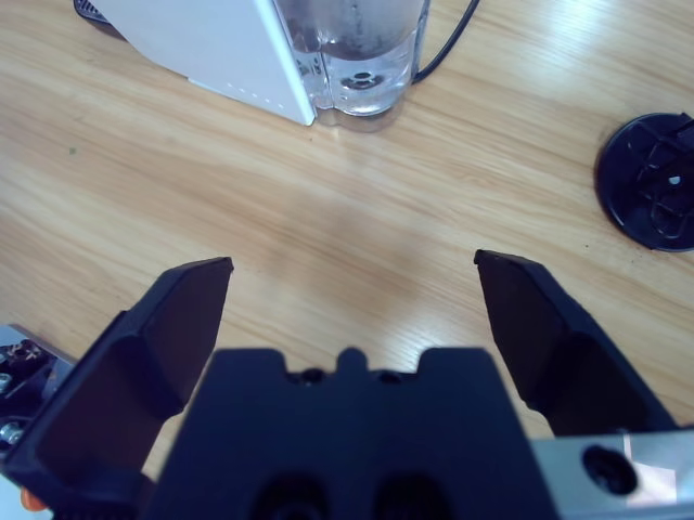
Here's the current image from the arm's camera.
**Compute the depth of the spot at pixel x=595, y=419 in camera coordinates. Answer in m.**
Close to 0.068 m.

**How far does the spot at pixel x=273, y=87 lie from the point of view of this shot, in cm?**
About 23.4 cm from the camera.

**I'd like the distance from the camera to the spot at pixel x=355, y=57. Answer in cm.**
19.0 cm or so.

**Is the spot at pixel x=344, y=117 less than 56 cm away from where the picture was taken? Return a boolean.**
True

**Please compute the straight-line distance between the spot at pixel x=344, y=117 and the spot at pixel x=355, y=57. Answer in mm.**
Somewhere around 68 mm.

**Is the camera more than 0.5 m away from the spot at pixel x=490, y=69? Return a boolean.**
False

